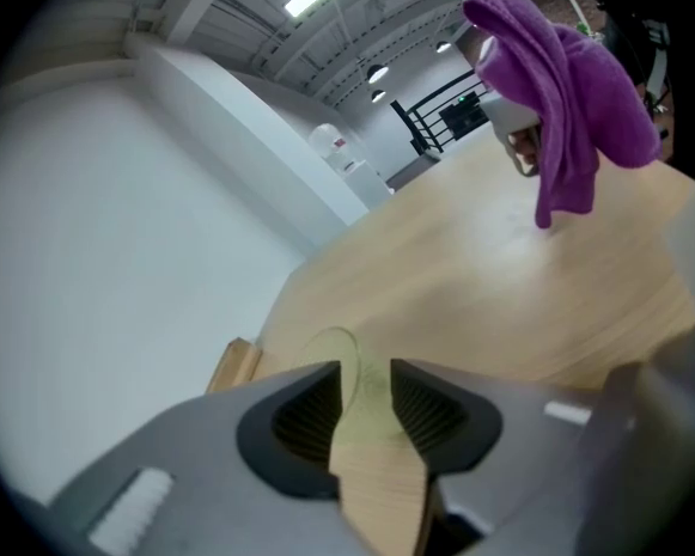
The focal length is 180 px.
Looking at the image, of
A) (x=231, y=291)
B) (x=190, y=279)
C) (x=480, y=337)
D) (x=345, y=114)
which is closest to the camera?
(x=480, y=337)

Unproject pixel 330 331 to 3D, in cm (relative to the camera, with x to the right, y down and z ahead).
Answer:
(-2.8, 9.0, 29.3)

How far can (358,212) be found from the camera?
114.5 centimetres

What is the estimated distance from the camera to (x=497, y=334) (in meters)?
0.121

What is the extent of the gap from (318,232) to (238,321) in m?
0.631

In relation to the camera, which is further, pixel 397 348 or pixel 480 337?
pixel 397 348

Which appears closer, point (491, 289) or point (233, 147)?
point (491, 289)

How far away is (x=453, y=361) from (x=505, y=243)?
14.2 centimetres

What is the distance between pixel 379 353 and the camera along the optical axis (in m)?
0.202

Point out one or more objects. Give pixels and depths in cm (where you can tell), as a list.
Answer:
- cloth (569, 83)
- mug (367, 401): 17.2 cm

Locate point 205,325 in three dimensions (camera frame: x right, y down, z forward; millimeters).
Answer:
(-461, 157, 493)

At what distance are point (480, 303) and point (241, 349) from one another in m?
0.522

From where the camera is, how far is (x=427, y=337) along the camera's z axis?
0.556 feet

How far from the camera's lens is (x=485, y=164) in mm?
264

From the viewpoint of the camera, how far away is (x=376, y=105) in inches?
146.80

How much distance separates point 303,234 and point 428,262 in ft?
2.978

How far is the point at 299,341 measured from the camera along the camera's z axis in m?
0.357

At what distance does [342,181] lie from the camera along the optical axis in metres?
1.194
